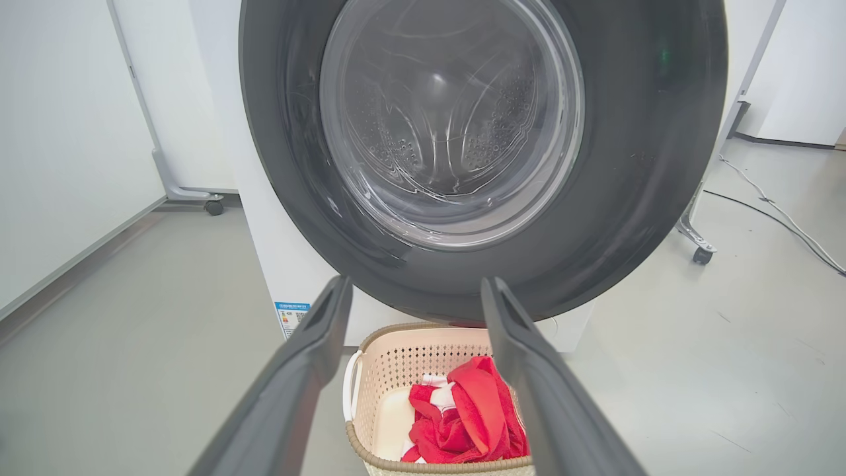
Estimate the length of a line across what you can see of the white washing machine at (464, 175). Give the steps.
Real span ≈ 51.6 cm
Edges: (235, 175), (701, 175)
Span in the image = 701 − 235 = 466 px
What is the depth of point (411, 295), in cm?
42.4
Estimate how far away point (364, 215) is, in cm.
45.2
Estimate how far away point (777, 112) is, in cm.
218.9
